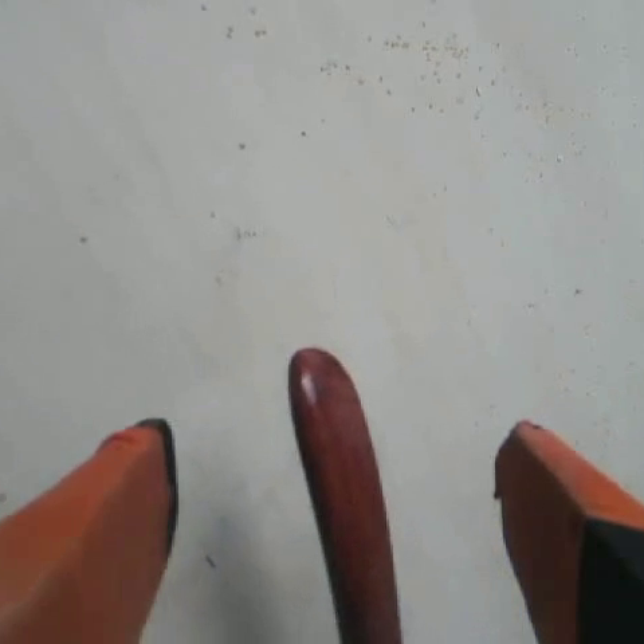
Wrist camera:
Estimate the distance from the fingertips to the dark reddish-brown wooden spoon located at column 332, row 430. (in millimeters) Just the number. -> 9
